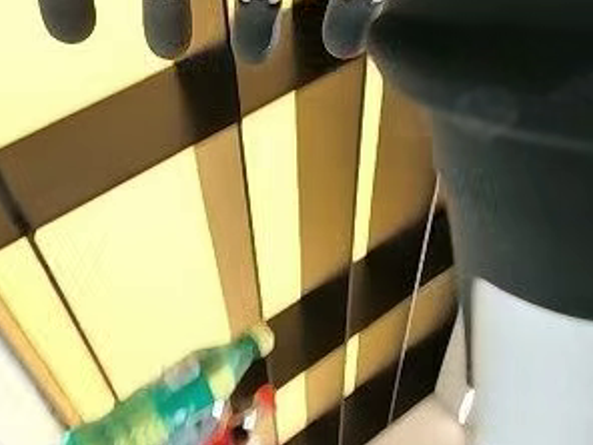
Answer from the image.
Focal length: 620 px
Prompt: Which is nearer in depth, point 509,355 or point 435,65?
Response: point 435,65

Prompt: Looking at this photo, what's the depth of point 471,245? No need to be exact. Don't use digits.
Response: eight centimetres

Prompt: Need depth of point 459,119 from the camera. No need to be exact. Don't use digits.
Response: seven centimetres

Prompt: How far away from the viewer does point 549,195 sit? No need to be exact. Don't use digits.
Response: seven centimetres

